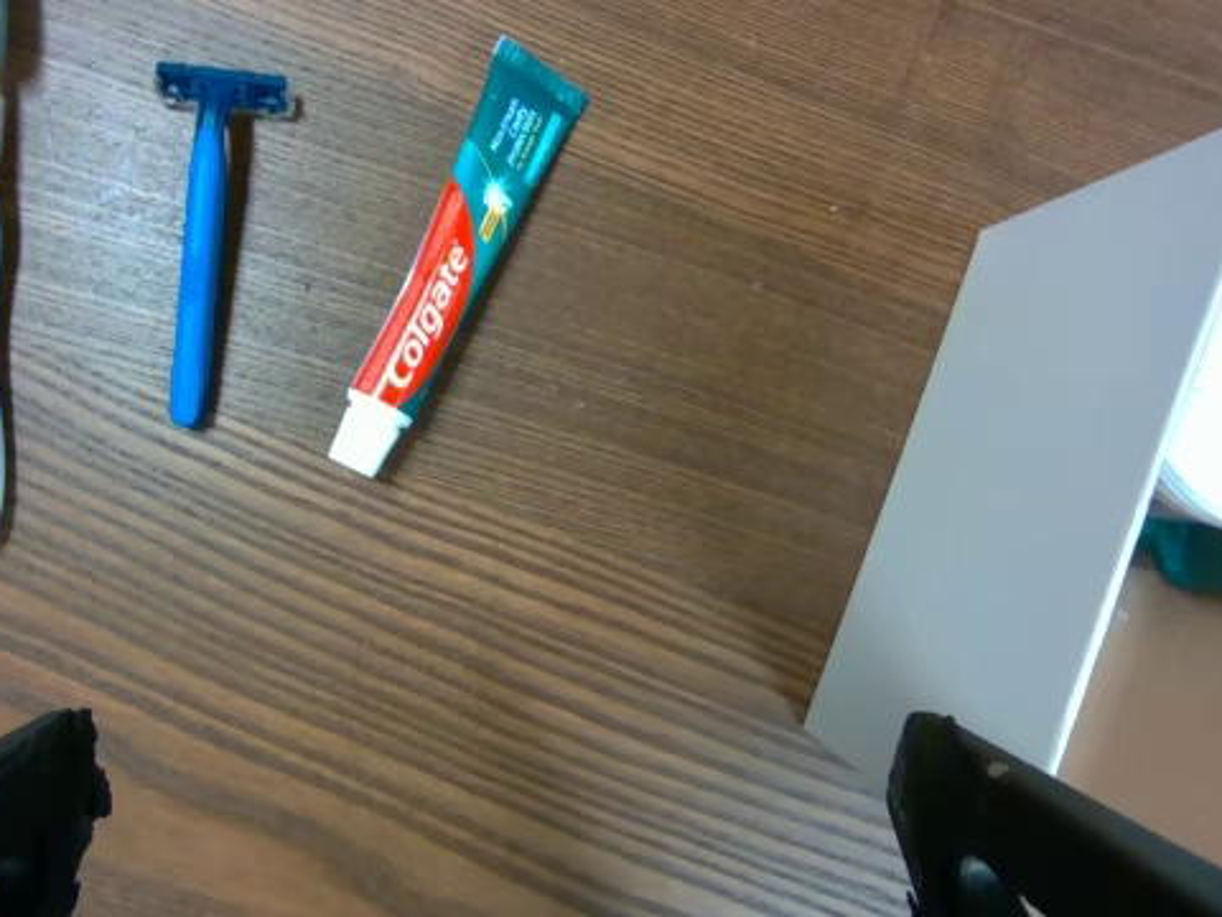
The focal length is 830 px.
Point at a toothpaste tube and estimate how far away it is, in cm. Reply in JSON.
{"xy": [530, 110], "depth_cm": 26.2}
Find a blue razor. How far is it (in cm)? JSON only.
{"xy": [230, 92], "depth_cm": 25.6}
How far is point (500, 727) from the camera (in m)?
0.274
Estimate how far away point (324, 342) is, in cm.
26.8
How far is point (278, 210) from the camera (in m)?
0.267
